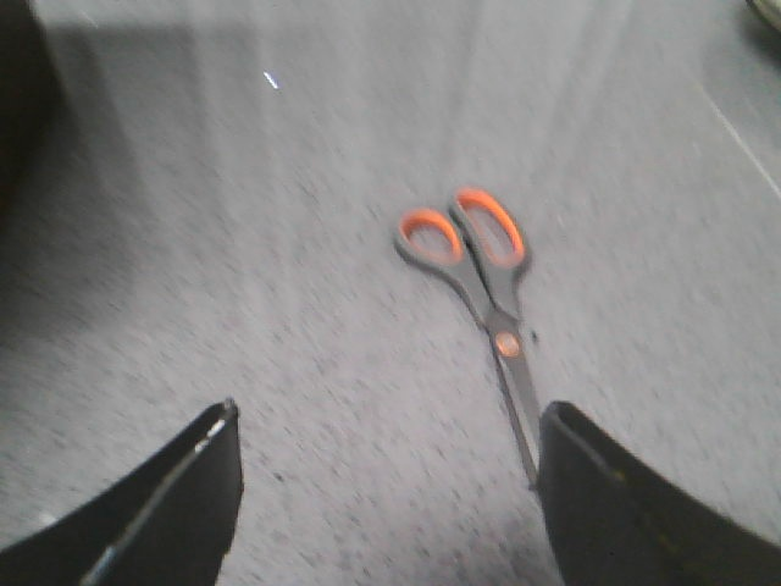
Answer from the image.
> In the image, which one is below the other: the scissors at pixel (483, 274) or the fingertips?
In the image, the fingertips are below the scissors at pixel (483, 274).
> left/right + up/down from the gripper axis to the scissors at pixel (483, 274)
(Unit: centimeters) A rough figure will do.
Move 5 cm to the right and 5 cm down.
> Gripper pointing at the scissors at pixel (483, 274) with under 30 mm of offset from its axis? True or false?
false
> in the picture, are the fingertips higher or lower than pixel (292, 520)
The fingertips are higher in the picture.
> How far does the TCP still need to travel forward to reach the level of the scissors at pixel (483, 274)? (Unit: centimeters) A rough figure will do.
About 22 cm along the axis.
